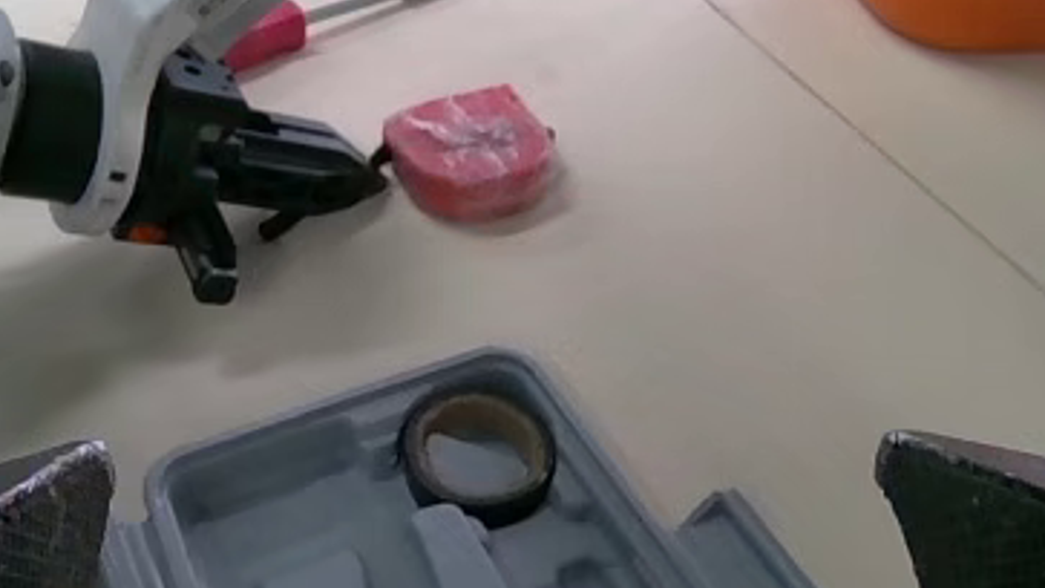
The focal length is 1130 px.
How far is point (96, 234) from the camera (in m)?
0.365
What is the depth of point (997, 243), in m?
0.401
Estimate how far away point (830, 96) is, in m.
0.464
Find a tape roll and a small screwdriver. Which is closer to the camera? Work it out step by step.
Tape roll: at (459, 413), depth ≈ 33.0 cm
Small screwdriver: at (292, 30), depth ≈ 48.0 cm
Comparison: 33.0 < 48.0
Closer: tape roll
